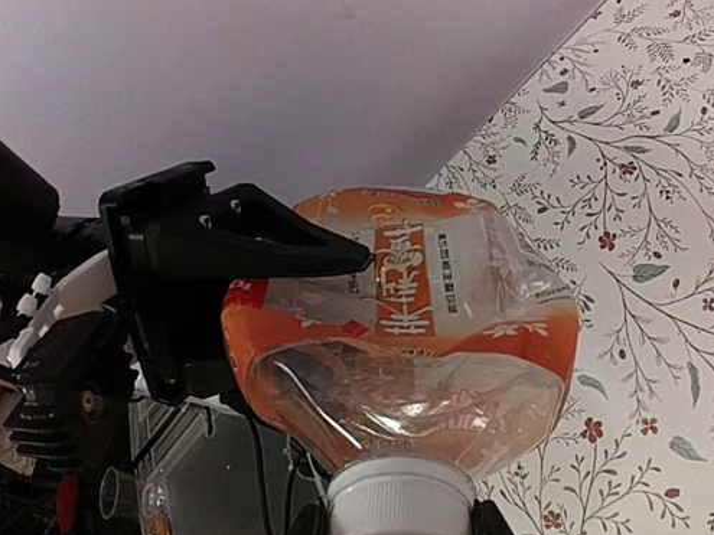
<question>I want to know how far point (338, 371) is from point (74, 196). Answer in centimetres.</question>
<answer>51</answer>
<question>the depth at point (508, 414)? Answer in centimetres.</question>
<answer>12</answer>
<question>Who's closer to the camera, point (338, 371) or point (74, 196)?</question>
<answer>point (338, 371)</answer>
